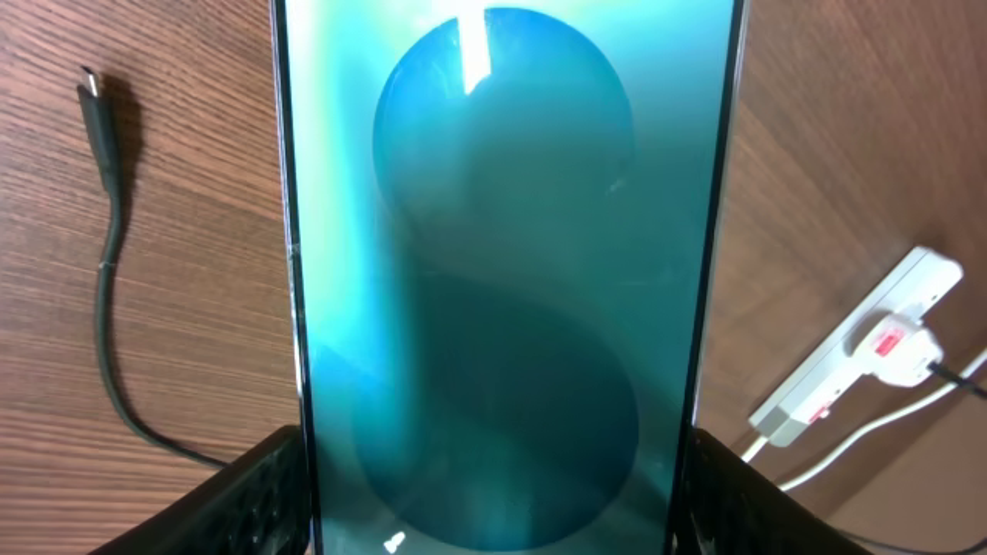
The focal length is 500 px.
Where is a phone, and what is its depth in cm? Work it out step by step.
Location: (505, 128)
Edges: (290, 277), (708, 277)
Apparent span = 708 - 290 = 418 px
Actual span ≈ 6.3 cm
Distance = focal length · actual span / apparent span = 500 · 6.3 / 418 = 7.5 cm
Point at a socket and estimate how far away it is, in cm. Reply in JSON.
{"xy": [927, 275], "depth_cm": 38.7}
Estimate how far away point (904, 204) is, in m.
0.364
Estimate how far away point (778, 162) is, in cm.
29.2
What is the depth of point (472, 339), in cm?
7.7
